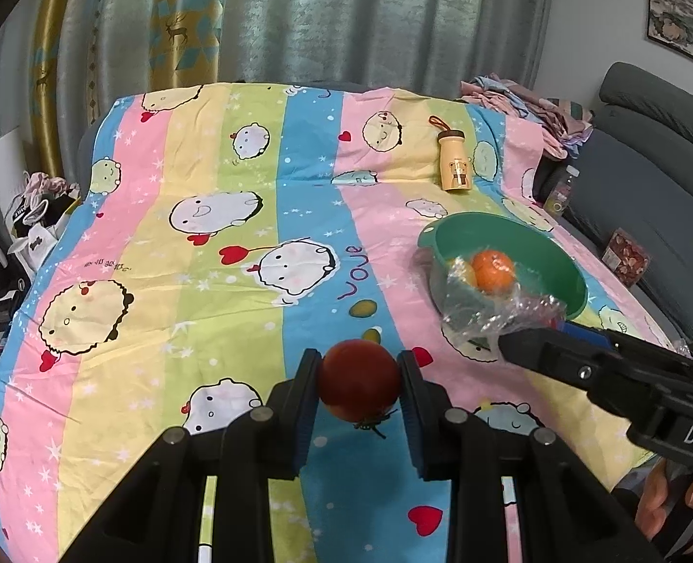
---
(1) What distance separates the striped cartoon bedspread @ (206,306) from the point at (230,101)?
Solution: 44.6 centimetres.
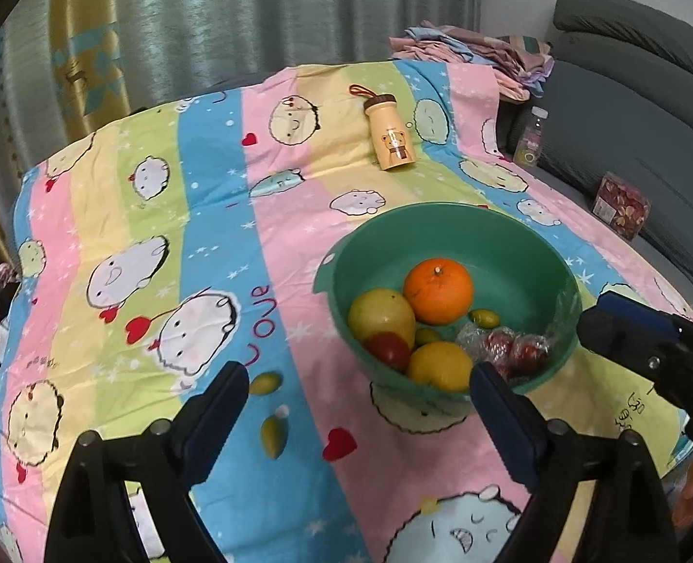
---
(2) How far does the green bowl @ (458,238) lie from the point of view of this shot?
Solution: 29.4 centimetres.
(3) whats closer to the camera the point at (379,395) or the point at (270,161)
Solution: The point at (379,395).
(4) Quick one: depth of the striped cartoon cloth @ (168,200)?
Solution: 45.1 centimetres.
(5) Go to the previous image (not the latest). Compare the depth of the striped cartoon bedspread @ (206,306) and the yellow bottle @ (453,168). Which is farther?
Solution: The yellow bottle.
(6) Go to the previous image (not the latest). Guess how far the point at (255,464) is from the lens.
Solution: 5.9 centimetres.
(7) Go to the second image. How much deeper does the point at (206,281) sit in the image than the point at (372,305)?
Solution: 10.7 centimetres.
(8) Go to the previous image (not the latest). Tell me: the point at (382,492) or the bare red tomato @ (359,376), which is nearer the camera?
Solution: The bare red tomato @ (359,376).
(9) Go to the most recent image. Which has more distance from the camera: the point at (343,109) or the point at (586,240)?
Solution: The point at (343,109).
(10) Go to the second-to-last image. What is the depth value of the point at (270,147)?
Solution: 54.6 centimetres.
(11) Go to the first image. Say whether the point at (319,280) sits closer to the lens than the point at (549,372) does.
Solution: No.
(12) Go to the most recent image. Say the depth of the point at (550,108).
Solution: 51.1 centimetres.
